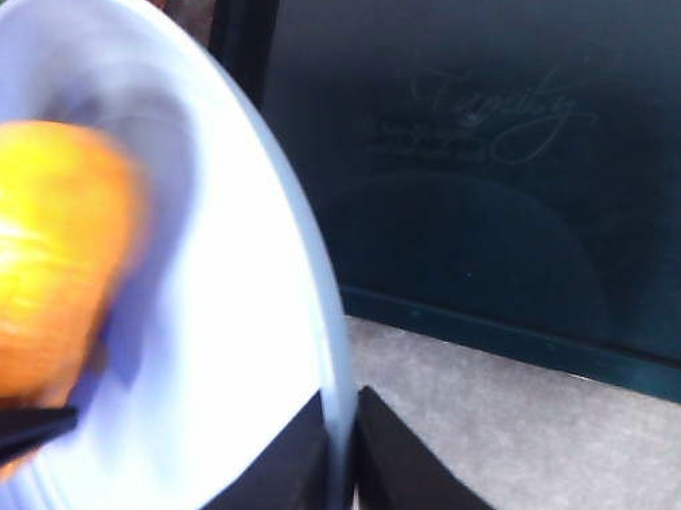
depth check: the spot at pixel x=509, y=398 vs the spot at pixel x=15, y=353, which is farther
Probably the spot at pixel x=509, y=398.
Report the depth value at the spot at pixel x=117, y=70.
Approximately 0.162 metres.
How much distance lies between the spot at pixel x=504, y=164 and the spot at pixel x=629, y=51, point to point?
The distance is about 0.051 metres.
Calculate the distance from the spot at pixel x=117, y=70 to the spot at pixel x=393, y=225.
I get 0.113 metres.
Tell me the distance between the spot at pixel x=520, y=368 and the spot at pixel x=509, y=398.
My estimate is 0.011 metres.
